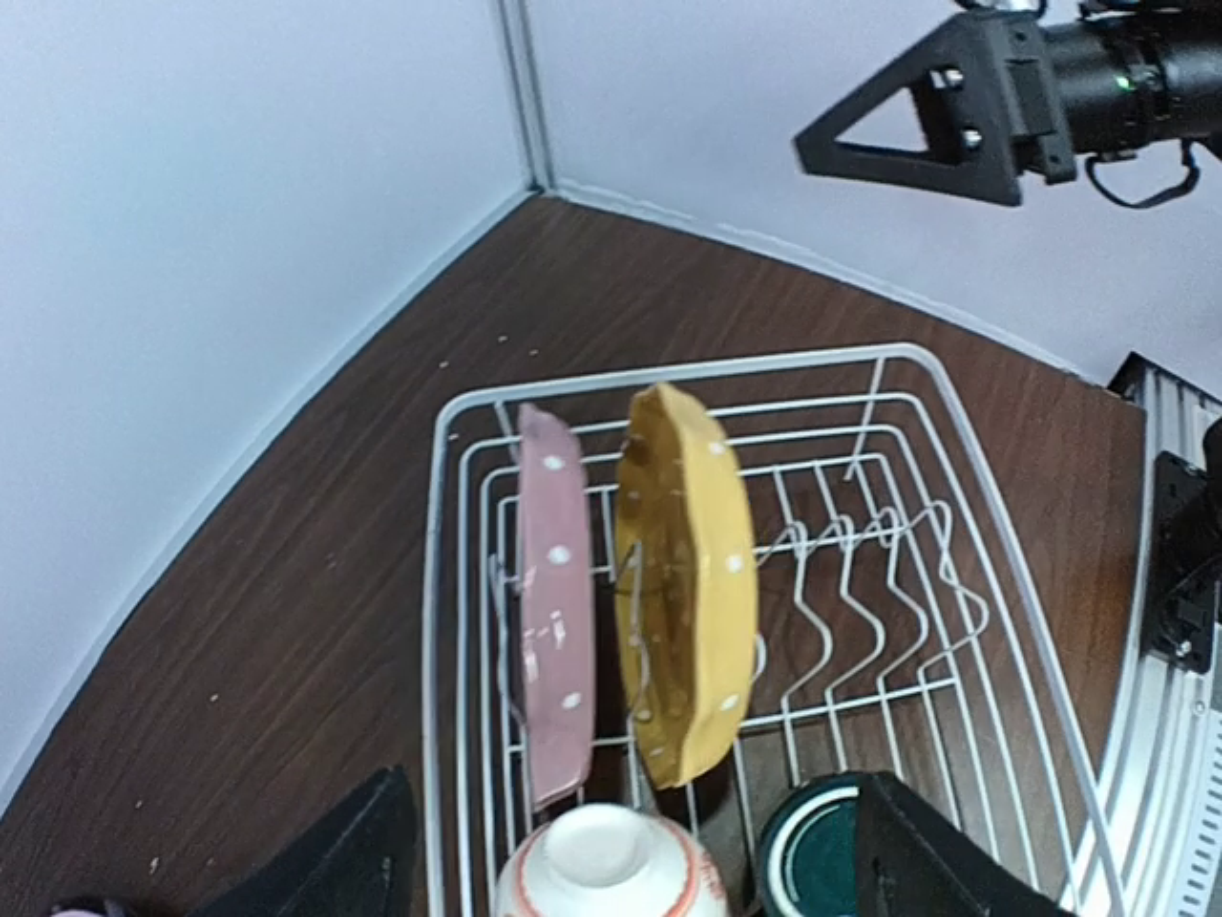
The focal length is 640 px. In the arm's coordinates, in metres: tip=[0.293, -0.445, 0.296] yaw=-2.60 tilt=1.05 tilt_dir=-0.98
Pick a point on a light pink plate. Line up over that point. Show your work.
Light pink plate: pixel (554, 516)
Spot straight below the gripper: (666, 854)
Gap right in the image ≈ -0.036 m
Gap up in the image ≈ 0.111 m
Image right, in the arm's axes = (cos(yaw), sin(yaw)) = (cos(-2.60), sin(-2.60)) = (-0.857, -0.516)
Image up, in the arm's axes = (-sin(yaw), cos(yaw)) = (0.516, -0.857)
Move = gap right × image right + gap up × image up = -0.036 × (-0.857, -0.516) + 0.111 × (0.516, -0.857) = (0.088, -0.077) m
Goal = tip + move = (0.293, -0.445) + (0.088, -0.077) = (0.381, -0.522) m
Distance to move = √(0.088² + (-0.077)²) = 0.117 m
Already lined up (within 0.02 m)? 0.117 ≥ 0.02, so no
